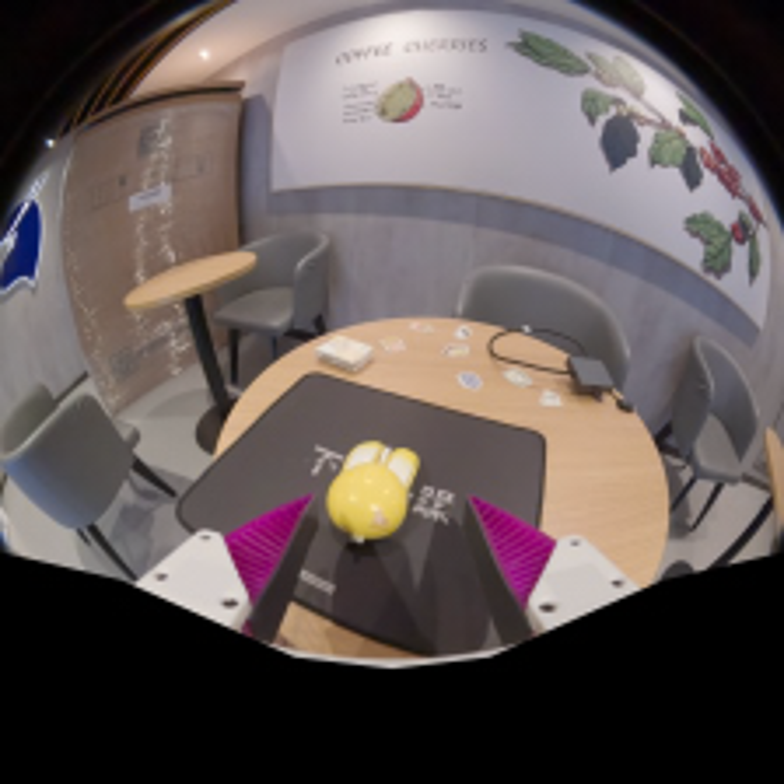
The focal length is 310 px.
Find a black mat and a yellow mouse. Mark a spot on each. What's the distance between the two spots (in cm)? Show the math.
Black mat: at (491, 456), depth ~ 28.8 cm
Yellow mouse: at (369, 502), depth ~ 20.0 cm
Gap across the image ~ 11.4 cm
Depth gap = 28.8 - 20.0 = 8.8 cm
Distance = sqrt(gap across the image**2 + depth gap**2) = sqrt(11.4**2 + 8.8**2) = 14.4 cm
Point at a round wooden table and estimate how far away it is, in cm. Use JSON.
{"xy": [421, 355], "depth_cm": 44.2}
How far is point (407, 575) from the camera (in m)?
0.194
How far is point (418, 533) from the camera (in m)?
0.223
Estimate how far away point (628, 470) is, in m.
0.271
